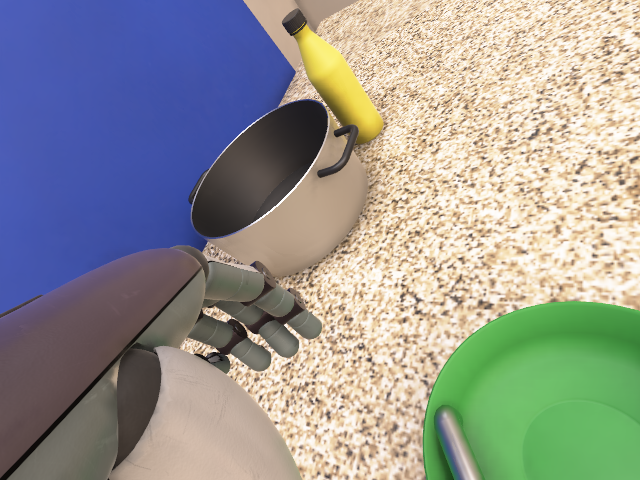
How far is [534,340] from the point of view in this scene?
0.31 meters

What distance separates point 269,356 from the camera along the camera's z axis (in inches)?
8.67

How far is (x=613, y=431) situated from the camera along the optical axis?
0.27 meters

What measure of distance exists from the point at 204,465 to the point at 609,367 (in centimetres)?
31.7

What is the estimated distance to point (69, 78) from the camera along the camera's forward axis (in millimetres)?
609

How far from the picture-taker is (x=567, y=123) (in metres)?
0.44

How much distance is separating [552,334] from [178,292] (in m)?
0.30

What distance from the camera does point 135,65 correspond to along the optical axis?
69.2 centimetres

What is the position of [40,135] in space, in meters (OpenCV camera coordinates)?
(-0.409, -0.153, 0.574)

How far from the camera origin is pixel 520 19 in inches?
23.67

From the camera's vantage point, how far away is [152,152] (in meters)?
0.70

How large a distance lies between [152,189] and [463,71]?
0.56m

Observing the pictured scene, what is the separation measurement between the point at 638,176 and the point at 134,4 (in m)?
0.80

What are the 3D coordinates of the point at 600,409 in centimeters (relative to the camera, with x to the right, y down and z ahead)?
(20.1, 12.1, 28.2)

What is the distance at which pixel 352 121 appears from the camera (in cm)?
62.0

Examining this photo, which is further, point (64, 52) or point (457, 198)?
point (64, 52)

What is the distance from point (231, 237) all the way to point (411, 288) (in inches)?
9.08

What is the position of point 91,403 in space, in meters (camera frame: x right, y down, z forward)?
(-0.037, 0.026, 0.064)

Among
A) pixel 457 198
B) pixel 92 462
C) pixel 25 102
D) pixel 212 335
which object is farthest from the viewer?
pixel 25 102

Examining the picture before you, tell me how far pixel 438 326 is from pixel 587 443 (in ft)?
0.49

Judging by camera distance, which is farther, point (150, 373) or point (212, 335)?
point (212, 335)

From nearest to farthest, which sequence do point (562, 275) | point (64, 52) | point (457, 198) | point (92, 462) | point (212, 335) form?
point (92, 462) → point (212, 335) → point (562, 275) → point (457, 198) → point (64, 52)

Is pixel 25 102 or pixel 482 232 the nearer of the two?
pixel 482 232
